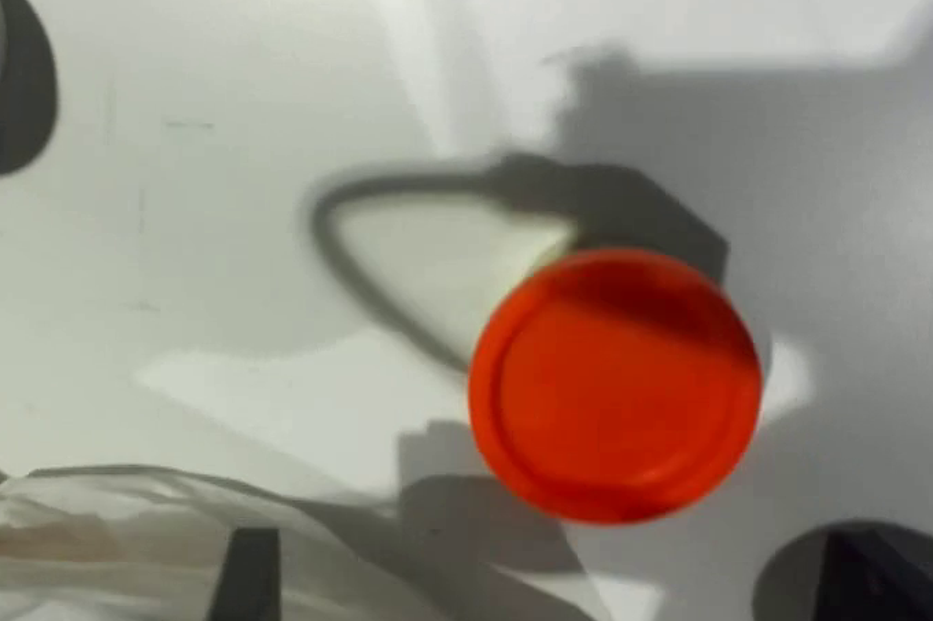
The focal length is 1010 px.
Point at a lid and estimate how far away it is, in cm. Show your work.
Position in the image: (616, 366)
Endpoints: (469, 386), (760, 386)
Size in pixels = 760 − 469 = 291 px
Physical size ≈ 5.1 cm
Distance from the camera = focal length × physical size / size in pixels = 1010 × 5.1 / 291 = 17.7 cm
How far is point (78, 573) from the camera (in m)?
0.202
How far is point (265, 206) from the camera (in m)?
0.231
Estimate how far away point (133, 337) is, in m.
0.252
